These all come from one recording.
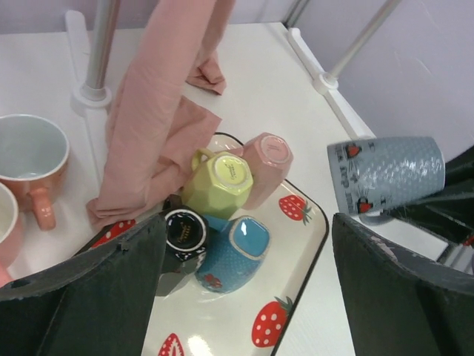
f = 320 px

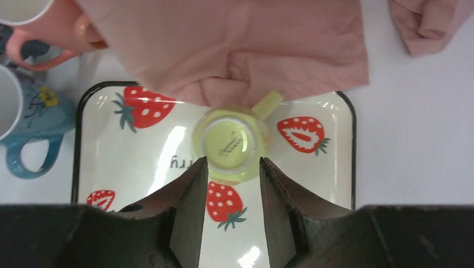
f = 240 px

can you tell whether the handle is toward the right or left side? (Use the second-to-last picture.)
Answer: Left.
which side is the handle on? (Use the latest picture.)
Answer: Left.
